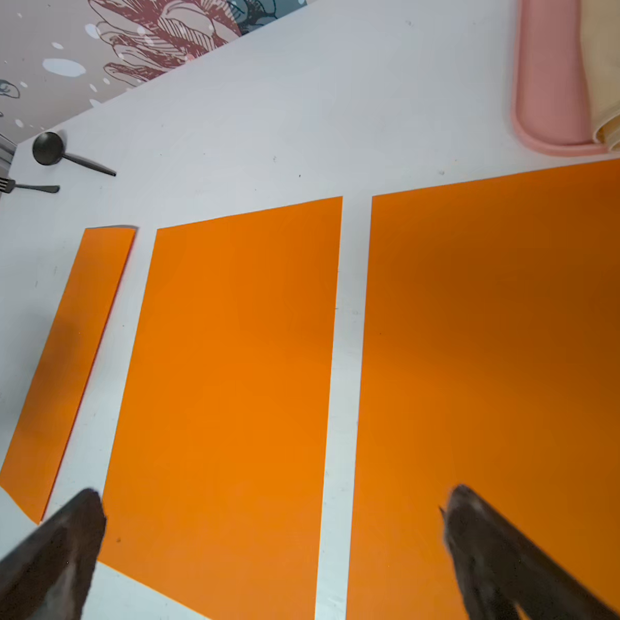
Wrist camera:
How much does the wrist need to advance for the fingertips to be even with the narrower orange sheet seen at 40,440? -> 0.214 m.
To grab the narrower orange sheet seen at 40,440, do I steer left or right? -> Left.
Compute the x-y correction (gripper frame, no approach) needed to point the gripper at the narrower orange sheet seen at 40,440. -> Left by 0.255 m; down by 0.205 m.
